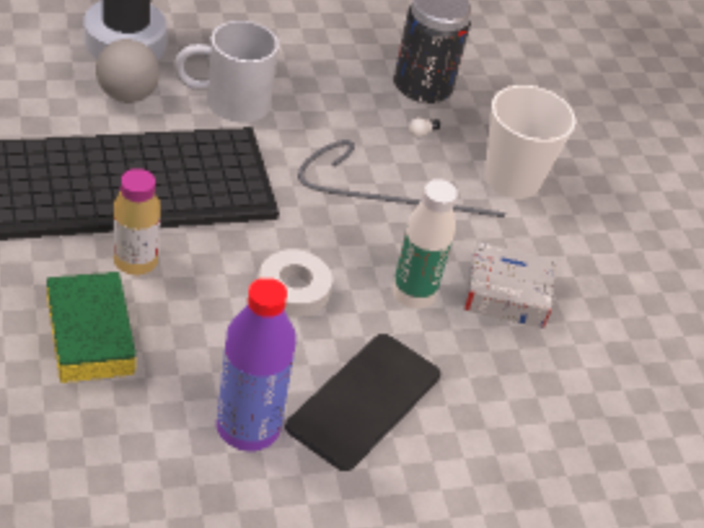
dist the sponge at x=89, y=327 to the bottle at x=135, y=223: 0.11m.
the sponge at x=89, y=327 z-depth: 1.14m.
line length pixel x=500, y=24 to the keyboard at x=89, y=172: 0.58m.
nearer of the keyboard at x=89, y=172 and pixel x=500, y=24: The keyboard at x=89, y=172.
viewer distance to the bottle at x=135, y=223: 1.18m.
the phone at x=363, y=402 depth value: 1.15m.
